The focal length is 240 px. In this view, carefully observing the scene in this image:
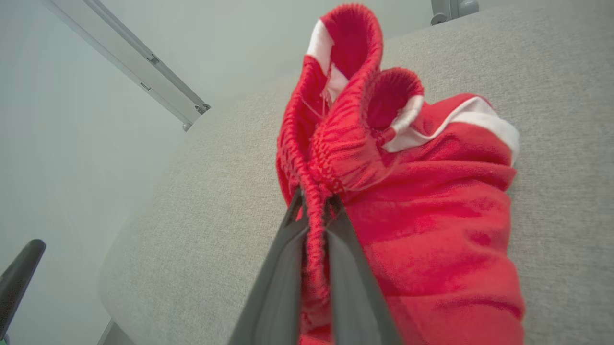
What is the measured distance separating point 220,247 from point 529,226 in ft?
0.890

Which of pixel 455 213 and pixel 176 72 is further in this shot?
pixel 176 72

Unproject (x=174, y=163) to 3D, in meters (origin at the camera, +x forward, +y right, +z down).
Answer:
(0.498, -0.281, -0.018)

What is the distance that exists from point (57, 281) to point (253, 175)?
0.812m

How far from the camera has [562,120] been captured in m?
0.155

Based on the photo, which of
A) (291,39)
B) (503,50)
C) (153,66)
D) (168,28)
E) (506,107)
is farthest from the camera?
(153,66)

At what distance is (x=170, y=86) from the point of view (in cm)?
102.2

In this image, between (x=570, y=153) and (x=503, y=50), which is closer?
(x=570, y=153)

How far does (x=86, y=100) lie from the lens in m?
0.783

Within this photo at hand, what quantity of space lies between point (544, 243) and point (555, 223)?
1.4 centimetres

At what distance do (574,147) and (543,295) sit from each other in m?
0.097

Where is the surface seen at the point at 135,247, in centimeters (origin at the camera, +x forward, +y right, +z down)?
(39.2, -29.0, 12.7)

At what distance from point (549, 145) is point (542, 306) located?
0.336ft

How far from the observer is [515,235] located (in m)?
0.137

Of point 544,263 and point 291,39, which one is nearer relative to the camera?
point 544,263

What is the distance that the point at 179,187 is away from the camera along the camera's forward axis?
1.353ft

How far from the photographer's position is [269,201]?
26.2cm

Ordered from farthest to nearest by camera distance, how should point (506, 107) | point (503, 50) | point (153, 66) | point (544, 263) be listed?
point (153, 66), point (503, 50), point (506, 107), point (544, 263)

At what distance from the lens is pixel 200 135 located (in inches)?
20.08

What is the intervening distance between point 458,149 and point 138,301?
0.412 meters

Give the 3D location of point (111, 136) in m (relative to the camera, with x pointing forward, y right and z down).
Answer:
(0.833, -0.707, -0.130)

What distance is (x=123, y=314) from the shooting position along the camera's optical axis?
323 millimetres

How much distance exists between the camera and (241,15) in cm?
69.9
